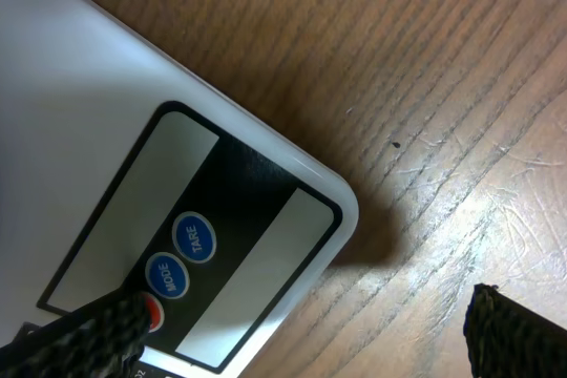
The sideways and vertical offset from the gripper's axis to the scale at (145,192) is 4.0 centimetres left and 3.5 centimetres up.
